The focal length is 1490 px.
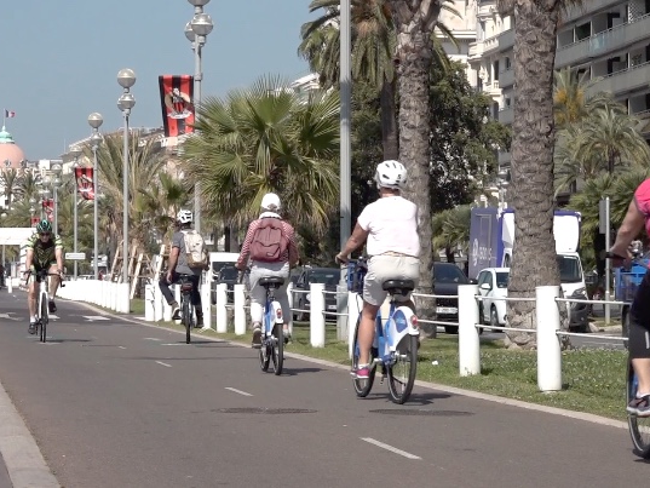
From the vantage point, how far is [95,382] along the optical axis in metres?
14.2

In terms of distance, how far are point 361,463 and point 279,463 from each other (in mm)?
479

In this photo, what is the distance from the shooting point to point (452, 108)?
209ft

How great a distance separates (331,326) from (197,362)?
11.7 metres

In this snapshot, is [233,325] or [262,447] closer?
[262,447]

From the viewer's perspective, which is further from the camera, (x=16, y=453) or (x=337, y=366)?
(x=337, y=366)

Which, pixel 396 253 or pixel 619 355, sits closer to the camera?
pixel 396 253

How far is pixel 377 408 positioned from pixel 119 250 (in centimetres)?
6001

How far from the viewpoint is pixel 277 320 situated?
594 inches

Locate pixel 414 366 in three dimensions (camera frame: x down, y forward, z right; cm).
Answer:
(96, 1175, 70)

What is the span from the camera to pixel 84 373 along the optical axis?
15.3 m

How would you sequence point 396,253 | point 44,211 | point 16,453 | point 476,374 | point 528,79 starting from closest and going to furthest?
point 16,453 → point 396,253 → point 476,374 → point 528,79 → point 44,211

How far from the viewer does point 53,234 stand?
21.6 meters

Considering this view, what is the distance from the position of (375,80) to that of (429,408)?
36936 mm

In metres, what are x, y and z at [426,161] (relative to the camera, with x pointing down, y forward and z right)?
(-1.26, 22.81, 1.55)

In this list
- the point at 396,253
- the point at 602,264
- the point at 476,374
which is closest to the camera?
the point at 396,253

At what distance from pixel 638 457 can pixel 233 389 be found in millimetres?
5408

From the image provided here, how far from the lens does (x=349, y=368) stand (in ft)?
54.7

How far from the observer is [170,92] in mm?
35854

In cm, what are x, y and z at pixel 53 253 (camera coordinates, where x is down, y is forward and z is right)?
(14, 2126, -386)

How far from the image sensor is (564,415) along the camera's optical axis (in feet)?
37.6

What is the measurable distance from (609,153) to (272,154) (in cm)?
3717

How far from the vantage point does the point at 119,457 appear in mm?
8824
